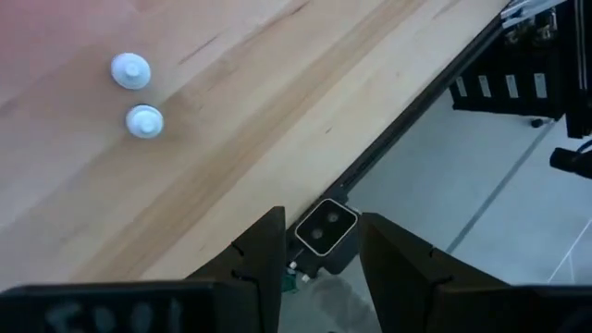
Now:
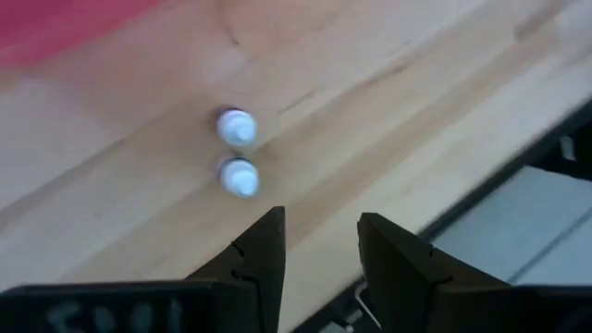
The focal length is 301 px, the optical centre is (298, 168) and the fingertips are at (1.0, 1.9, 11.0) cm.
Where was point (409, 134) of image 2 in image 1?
[321, 73]
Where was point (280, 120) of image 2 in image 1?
[184, 68]
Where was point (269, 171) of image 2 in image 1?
[182, 121]
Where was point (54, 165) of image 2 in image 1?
out of view
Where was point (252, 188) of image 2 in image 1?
[157, 128]
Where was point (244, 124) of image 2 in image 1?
[131, 61]
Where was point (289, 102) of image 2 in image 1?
[191, 49]
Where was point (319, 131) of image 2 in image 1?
[228, 77]
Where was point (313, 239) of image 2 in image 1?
[239, 188]
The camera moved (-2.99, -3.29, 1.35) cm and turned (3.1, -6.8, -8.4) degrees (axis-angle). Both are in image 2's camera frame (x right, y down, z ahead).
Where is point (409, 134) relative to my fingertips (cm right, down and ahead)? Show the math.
Same point in image 1: (321, 73)
Lens distortion: small
With the camera's turn undone = (321, 73) rotated by (-3.1, 6.8, 8.4) degrees = (369, 96)
Disparity in x = 369 - 409 = -40 px
Pixels from centre = 369 - 298 = 71 px
Depth = (focal length × move right - pixels from centre × move ahead) / disparity = (301 × (-2.99) - 71 × 1.35) / (-40) = (-899.99 - 95.85) / (-40) = -995.84 / (-40) = 24.9 cm
Right of the camera = (x - centre x) × depth / focal length = (409 - 298) × 24.9 / 301 = 9.2 cm
Down from the camera = (y - centre y) × depth / focal length = (134 - 168) × 24.9 / 301 = -2.8 cm
From the fingertips = (right, down, depth) - fingertips = (9.2, -2.8, 24.9) - (1.0, 1.9, 11.0) = (8.2, -4.7, 13.9) cm
Between the fingers? no
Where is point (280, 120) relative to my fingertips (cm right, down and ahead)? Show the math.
Same point in image 1: (184, 68)
Lens distortion: small
With the camera's turn undone = (184, 68) rotated by (-3.1, 6.8, 8.4) degrees = (238, 77)
Disparity in y = 77 - 120 = -43 px
Pixels from centre = 77 - 168 = -91 px
Depth = (focal length × move down - pixels from centre × move ahead) / disparity = (301 × (-3.29) - (-91) × 1.35) / (-43) = (-990.29 - (-122.85)) / (-43) = -867.44 / (-43) = 20.2 cm
Right of the camera = (x - centre x) × depth / focal length = (280 - 298) × 20.2 / 301 = -1.2 cm
Down from the camera = (y - centre y) × depth / focal length = (120 - 168) × 20.2 / 301 = -3.2 cm
From the fingertips = (right, down, depth) - fingertips = (-1.2, -3.2, 20.2) - (1.0, 1.9, 11.0) = (-2.2, -5.1, 9.2) cm
Between the fingers? no
